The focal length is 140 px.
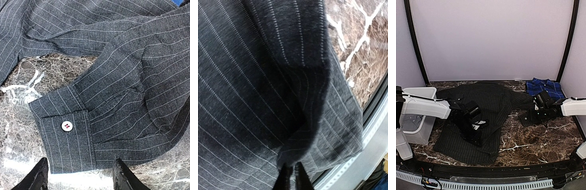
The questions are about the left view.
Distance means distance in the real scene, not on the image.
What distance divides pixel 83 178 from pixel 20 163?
0.275ft

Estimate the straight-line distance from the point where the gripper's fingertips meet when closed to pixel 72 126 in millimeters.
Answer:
48

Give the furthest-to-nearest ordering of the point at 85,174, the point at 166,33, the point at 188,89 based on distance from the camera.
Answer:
the point at 85,174, the point at 188,89, the point at 166,33

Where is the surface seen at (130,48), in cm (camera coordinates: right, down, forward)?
(3.5, -4.5, 12.4)

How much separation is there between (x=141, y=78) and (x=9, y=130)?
0.171 m

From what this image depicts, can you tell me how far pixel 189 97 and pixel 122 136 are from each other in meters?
0.093

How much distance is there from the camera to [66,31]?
142 millimetres

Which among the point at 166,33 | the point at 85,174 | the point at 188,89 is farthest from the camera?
the point at 85,174

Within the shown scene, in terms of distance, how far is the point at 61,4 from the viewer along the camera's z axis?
0.503 feet

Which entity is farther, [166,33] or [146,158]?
[146,158]

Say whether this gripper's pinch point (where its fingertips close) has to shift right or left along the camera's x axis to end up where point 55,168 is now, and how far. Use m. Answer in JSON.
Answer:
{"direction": "left", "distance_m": 0.033}

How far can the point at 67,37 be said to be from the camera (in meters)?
0.148

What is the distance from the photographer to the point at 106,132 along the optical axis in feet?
0.451

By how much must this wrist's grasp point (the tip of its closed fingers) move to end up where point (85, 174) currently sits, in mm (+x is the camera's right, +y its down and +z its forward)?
(1, 40, 45)

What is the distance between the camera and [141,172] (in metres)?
0.135

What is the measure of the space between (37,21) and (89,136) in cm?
17.0

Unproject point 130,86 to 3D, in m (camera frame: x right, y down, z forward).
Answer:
(0.035, -0.008, 0.129)

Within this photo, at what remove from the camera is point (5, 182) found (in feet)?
0.457

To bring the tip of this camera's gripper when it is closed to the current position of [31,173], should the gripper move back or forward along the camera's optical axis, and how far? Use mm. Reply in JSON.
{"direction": "back", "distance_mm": 28}

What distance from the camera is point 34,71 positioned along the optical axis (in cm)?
15.7

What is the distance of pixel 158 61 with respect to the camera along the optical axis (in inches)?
4.60

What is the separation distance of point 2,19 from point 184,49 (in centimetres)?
23.0

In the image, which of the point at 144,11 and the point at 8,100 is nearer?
the point at 144,11

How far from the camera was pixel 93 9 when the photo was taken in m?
0.143

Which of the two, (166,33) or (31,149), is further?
(31,149)

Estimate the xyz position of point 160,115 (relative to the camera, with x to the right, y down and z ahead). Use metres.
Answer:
(0.071, 0.021, 0.134)

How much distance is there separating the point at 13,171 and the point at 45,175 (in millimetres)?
111
